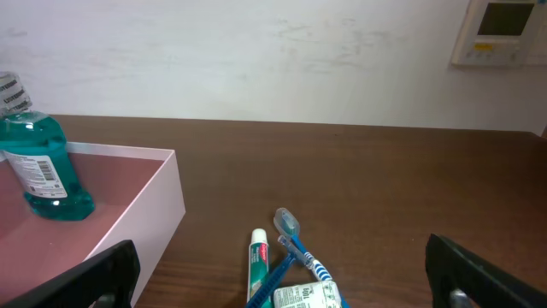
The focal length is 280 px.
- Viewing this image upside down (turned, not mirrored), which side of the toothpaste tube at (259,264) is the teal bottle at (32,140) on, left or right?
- Right.
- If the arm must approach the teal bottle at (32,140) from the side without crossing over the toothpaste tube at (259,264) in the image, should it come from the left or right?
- Left.
